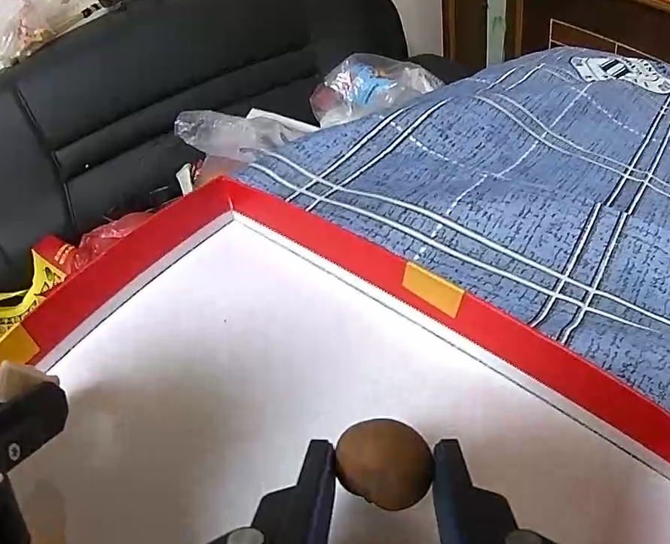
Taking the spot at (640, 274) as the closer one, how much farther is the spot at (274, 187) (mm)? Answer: about 78 millimetres
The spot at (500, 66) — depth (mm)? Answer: about 420 millimetres
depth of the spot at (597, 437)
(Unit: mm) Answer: about 135 millimetres
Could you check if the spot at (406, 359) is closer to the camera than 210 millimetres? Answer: yep
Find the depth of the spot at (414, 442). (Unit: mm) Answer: about 104 millimetres
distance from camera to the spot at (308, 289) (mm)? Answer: about 198 millimetres
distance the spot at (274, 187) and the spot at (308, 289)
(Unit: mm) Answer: about 98 millimetres
